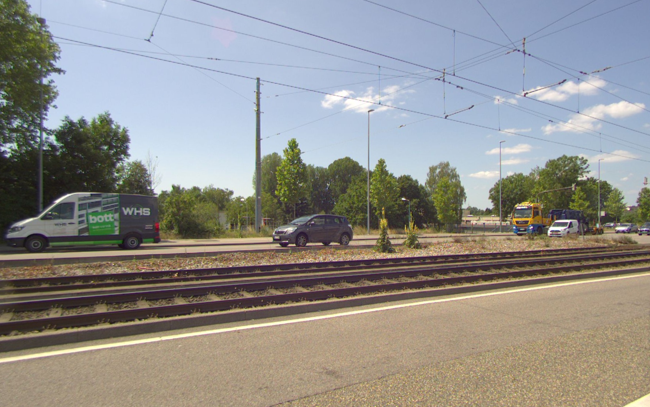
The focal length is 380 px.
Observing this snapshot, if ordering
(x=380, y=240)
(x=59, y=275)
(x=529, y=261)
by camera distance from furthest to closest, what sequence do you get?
(x=380, y=240), (x=529, y=261), (x=59, y=275)

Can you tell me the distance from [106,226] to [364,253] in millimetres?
11628

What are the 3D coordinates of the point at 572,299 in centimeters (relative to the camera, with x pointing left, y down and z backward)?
(-442, 165, -695)

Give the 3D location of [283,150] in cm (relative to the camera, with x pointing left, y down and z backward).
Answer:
(367, -450, -3415)

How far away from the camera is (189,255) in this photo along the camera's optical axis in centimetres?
1236

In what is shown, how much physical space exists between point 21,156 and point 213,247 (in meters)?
15.8

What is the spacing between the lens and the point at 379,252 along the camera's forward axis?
16.3 metres

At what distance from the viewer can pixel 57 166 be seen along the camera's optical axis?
22109mm

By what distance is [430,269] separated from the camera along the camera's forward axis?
11.4 metres

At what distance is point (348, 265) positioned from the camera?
39.0ft

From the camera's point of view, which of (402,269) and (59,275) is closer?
(59,275)

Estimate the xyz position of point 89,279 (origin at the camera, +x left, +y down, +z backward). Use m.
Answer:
(5.69, 1.76, -9.09)

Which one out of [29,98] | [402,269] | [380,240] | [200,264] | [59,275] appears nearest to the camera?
[59,275]

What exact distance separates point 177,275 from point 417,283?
5700 mm

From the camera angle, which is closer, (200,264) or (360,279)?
(360,279)

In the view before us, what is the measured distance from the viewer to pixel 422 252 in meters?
16.8

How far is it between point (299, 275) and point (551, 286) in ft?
18.3

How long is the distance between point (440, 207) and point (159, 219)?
3751 centimetres

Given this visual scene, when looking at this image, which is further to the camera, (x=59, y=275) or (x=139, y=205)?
(x=139, y=205)

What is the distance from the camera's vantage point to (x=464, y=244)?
19.9 m

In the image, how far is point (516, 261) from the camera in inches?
548

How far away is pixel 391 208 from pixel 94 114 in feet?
192

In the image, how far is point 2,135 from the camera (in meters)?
23.6
